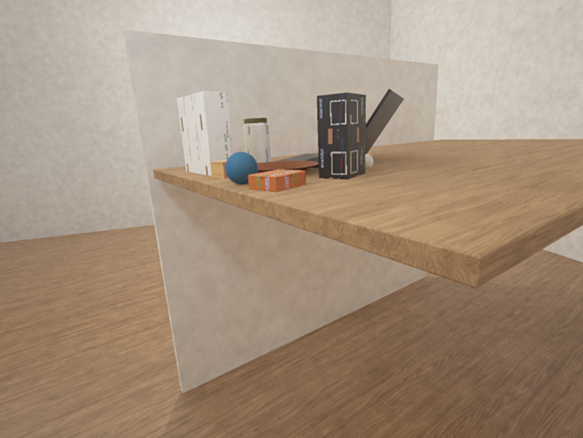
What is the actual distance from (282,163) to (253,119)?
16.6cm

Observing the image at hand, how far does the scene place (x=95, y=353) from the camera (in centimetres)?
164.5

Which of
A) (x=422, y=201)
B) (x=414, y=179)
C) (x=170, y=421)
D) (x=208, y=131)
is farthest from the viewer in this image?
(x=170, y=421)

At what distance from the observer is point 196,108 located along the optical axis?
844 millimetres

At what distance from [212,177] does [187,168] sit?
19.5 cm

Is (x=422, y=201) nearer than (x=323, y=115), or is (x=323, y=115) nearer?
(x=422, y=201)

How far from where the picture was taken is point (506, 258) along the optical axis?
0.299 metres

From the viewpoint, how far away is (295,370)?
146.1cm

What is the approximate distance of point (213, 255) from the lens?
1.332 metres

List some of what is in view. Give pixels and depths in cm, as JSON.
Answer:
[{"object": "jar", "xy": [257, 139], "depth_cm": 97.9}, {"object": "box", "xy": [277, 180], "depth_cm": 58.4}]

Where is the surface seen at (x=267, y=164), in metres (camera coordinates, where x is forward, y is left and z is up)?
(0.913, 0.065, 0.148)

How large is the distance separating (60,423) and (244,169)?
1300 mm

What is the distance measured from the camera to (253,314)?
4.922 ft

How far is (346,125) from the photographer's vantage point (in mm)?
657

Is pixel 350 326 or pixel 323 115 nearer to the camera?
pixel 323 115

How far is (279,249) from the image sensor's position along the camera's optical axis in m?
1.516

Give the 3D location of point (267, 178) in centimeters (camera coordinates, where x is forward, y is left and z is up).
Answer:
(59.2, 4.2, 7.1)

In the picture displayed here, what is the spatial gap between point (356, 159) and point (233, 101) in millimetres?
730
